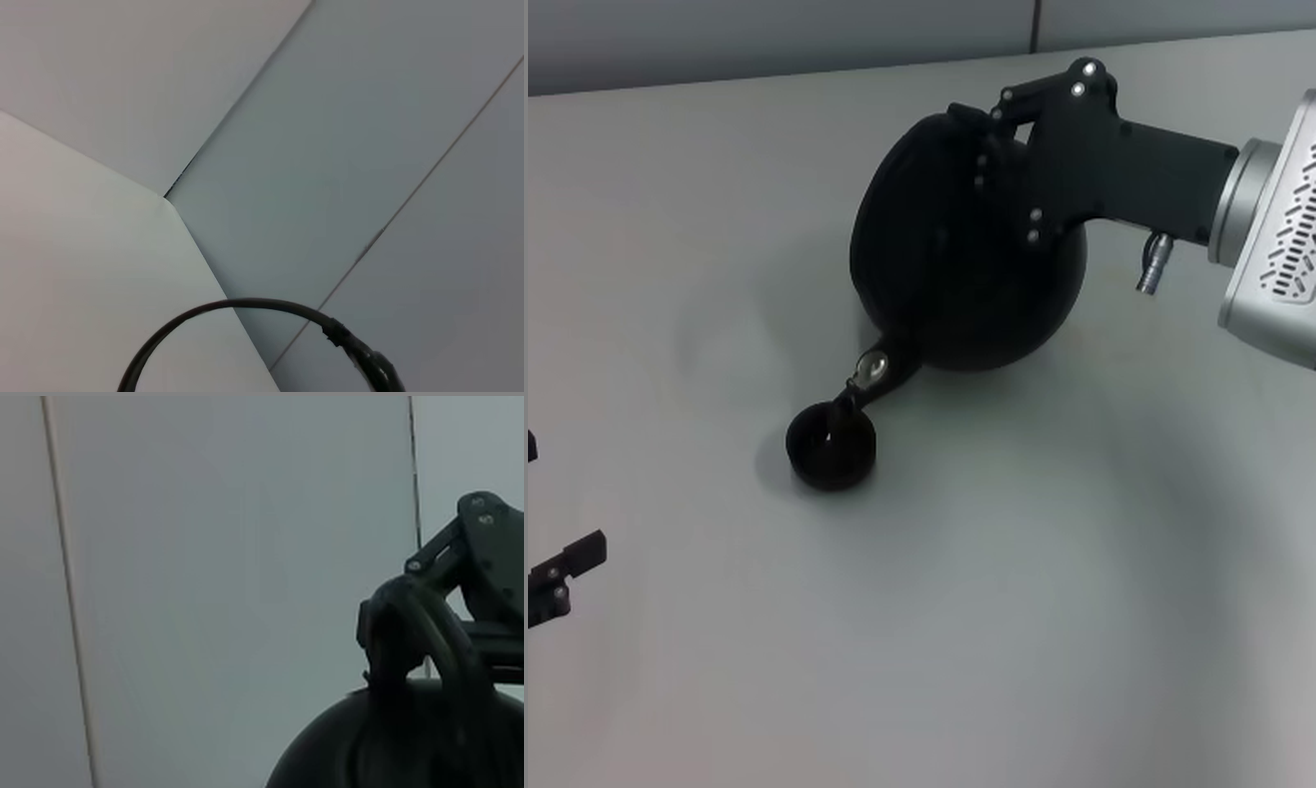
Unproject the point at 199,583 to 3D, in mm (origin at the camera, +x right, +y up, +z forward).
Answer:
(-39, 5, 725)

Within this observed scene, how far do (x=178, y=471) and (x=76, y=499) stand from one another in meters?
0.087

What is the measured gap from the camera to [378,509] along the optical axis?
2.954 feet

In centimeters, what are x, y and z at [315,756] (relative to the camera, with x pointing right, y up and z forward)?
(1.7, -5.4, 37.9)

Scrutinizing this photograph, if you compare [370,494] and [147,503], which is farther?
[370,494]

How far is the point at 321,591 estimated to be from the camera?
0.836m

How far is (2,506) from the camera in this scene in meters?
0.602

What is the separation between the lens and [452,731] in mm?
363

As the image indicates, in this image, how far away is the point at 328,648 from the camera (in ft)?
2.766

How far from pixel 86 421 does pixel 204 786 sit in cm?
23.6

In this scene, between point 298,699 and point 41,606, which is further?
point 298,699

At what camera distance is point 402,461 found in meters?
0.930

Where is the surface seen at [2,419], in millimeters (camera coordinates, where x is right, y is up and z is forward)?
(-129, 85, 604)

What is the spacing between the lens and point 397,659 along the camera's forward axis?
377 millimetres

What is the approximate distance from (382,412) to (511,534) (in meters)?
0.522

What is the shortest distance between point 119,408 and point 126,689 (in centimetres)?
15.9

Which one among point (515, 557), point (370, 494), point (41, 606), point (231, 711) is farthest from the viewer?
point (370, 494)

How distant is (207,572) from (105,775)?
148 mm

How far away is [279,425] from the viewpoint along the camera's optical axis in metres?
0.795

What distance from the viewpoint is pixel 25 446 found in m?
0.615

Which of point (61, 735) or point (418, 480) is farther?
point (418, 480)

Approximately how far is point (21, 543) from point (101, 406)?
9.8 cm

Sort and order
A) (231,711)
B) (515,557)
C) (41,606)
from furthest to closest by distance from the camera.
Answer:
(231,711)
(41,606)
(515,557)
